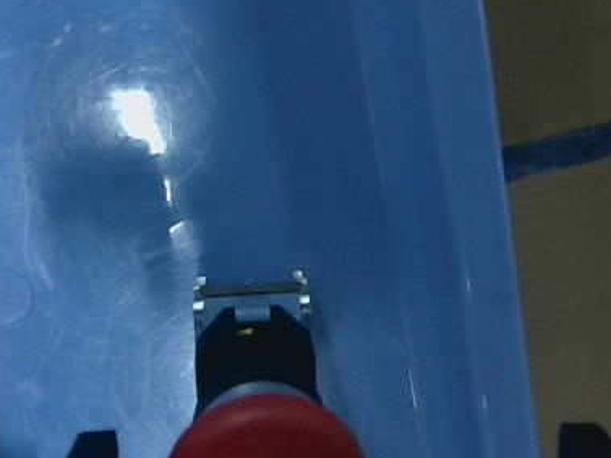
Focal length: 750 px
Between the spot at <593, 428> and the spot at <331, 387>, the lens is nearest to the spot at <593, 428>.
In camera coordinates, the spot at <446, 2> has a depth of 16.9 centimetres.
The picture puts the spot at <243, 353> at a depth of 16.5 centimetres.
